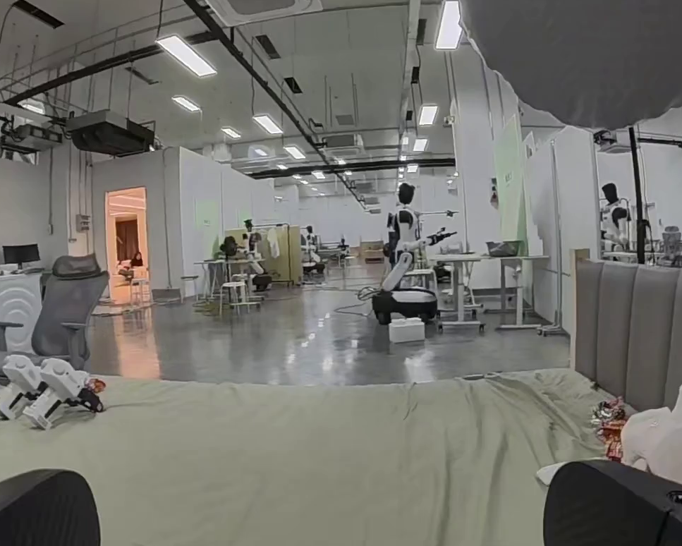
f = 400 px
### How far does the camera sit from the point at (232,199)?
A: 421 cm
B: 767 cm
B

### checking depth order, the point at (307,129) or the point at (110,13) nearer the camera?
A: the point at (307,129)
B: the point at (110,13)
B

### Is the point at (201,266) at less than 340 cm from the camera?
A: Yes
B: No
B

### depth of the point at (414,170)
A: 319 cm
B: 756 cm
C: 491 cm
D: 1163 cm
B

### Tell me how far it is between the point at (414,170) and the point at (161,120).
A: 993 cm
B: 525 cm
B

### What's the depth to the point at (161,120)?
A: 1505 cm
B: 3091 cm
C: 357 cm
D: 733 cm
D

